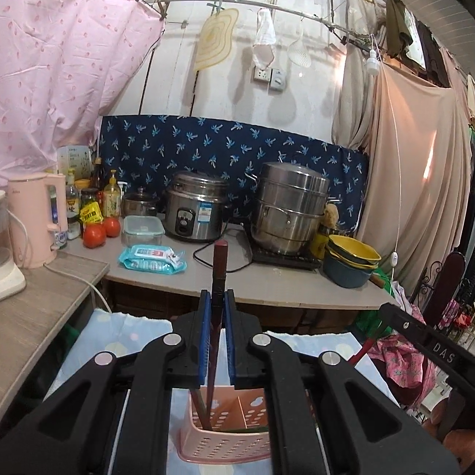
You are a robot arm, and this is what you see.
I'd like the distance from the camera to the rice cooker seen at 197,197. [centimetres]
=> about 82.3 centimetres
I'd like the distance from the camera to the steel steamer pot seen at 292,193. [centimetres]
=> about 73.5 centimetres
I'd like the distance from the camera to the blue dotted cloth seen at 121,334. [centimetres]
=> about 40.8 centimetres
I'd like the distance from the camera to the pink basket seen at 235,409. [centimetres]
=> about 21.8 centimetres
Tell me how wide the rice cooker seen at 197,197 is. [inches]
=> about 9.4 inches
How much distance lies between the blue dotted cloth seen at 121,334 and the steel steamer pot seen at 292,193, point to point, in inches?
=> about 26.1 inches
